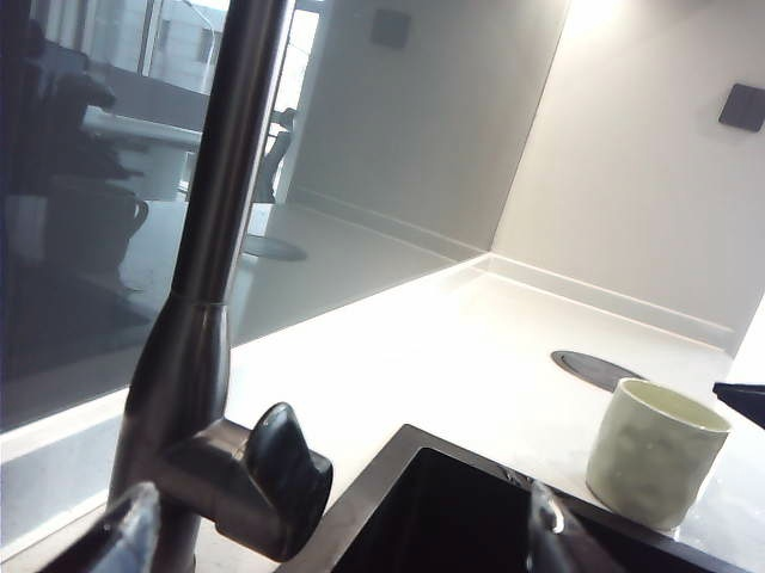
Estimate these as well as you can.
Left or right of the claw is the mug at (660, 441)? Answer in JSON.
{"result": "right"}
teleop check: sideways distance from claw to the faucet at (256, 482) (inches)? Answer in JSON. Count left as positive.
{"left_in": 1.3}
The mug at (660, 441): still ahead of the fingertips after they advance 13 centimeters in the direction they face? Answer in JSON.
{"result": true}
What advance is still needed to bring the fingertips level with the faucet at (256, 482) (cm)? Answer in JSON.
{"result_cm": 5.0}
